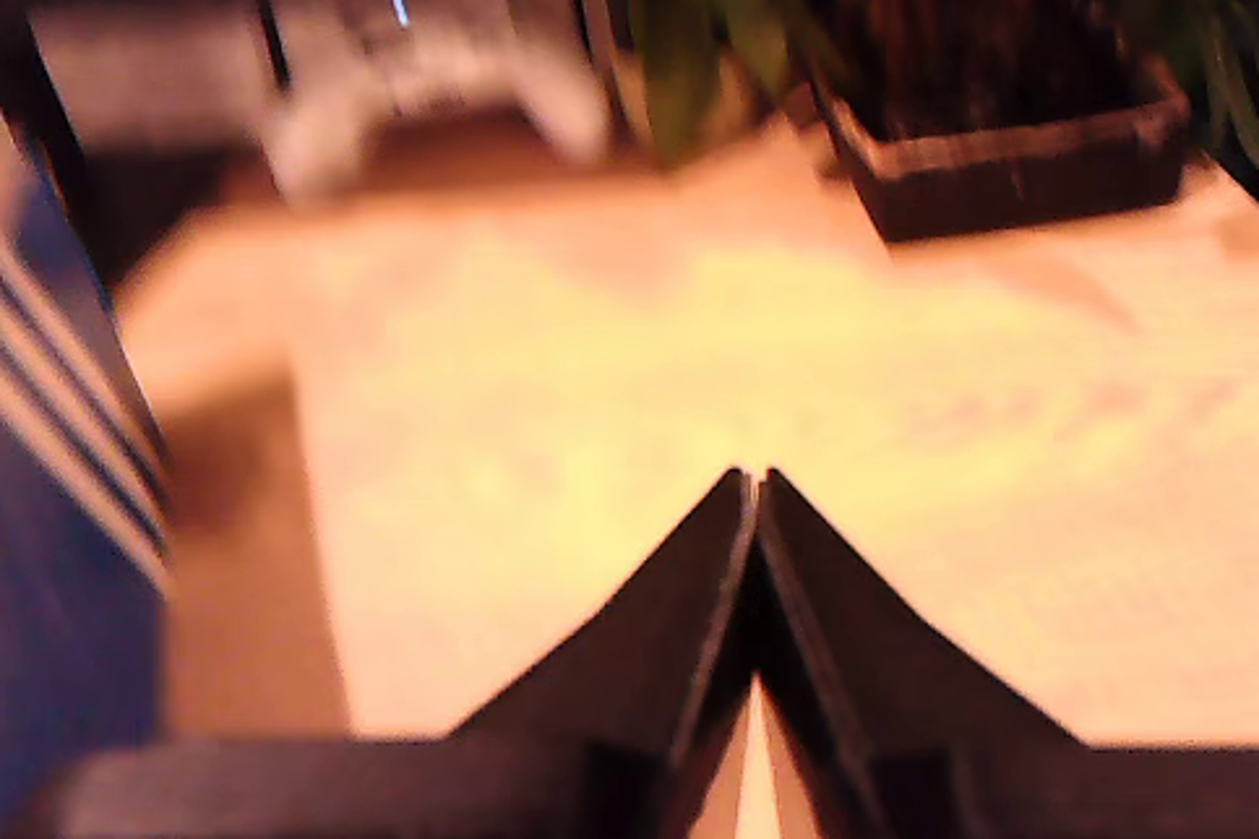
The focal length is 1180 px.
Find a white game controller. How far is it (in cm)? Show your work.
Pixel: (486, 63)
Endpoints: (265, 123), (599, 78)
Size in the image = √((599 - 265)² + (123 - 78)²) = 337 px
Real size ≈ 15.5 cm
Depth = focal length · real size / size in the image = 1180 · 15.5 / 337 = 54.3 cm
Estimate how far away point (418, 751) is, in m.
0.06
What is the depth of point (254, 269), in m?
0.50
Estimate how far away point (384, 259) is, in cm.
49.5
